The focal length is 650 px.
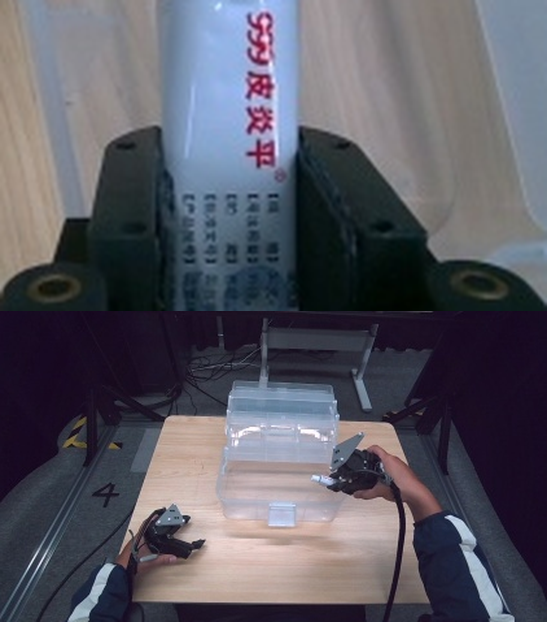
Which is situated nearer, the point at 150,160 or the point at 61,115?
the point at 150,160

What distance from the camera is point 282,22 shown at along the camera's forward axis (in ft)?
0.307

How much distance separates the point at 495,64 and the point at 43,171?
0.215m

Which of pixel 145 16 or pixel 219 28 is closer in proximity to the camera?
pixel 219 28

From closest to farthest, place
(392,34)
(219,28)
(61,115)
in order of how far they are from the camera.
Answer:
(219,28)
(61,115)
(392,34)

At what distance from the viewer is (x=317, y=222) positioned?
3.40 inches

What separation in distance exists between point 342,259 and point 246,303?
0.019 m

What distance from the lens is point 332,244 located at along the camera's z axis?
0.268 ft

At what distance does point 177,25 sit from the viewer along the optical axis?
91 millimetres

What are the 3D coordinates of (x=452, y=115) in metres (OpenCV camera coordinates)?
(0.080, -0.019, 0.313)

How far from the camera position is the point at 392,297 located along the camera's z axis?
0.078 m

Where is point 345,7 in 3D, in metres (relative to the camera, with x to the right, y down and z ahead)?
(0.031, -0.066, 0.296)

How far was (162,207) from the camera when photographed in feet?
0.301

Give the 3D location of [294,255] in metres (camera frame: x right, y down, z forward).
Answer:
(0.003, 0.014, 0.094)

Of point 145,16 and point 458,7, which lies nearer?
point 145,16

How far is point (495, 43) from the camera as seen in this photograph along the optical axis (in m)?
0.326

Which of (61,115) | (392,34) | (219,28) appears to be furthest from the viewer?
(392,34)

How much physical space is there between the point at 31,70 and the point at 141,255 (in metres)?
0.190

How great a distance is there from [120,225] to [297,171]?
29 millimetres

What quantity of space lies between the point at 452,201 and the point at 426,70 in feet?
0.199

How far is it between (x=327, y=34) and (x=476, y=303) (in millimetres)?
231

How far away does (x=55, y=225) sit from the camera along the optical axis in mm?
239

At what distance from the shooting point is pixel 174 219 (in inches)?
3.59
